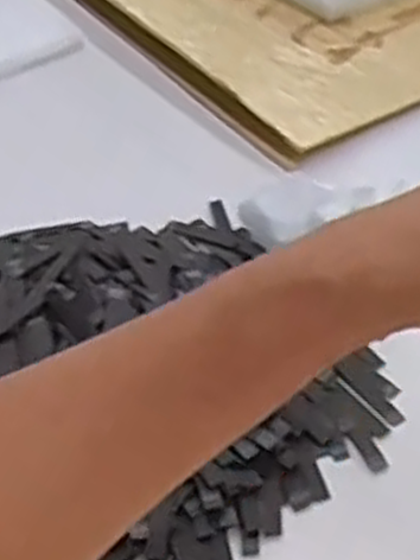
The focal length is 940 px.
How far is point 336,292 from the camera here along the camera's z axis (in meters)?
0.283

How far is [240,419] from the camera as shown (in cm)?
31.0

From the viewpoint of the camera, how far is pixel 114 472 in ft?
0.985

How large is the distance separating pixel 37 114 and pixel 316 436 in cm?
43.1

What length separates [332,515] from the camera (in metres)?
0.468

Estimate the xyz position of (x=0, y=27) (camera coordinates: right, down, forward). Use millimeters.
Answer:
(-174, -208, 826)

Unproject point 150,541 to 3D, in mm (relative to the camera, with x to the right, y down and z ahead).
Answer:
(-30, 128, 455)

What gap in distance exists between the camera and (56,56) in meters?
0.822

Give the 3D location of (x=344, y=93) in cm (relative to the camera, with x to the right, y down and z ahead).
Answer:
(10.1, -13.9, 71.9)

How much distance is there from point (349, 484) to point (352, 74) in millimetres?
371

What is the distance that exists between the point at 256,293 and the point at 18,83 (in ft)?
1.875

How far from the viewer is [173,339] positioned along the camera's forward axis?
0.292m

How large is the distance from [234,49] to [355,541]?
444 millimetres

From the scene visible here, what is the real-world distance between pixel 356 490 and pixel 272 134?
0.997 feet

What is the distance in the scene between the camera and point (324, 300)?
0.285m

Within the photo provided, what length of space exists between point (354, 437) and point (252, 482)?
0.064 metres

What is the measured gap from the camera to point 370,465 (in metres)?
0.484

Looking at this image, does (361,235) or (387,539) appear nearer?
(361,235)

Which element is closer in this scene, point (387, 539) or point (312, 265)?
point (312, 265)

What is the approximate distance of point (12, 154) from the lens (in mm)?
810
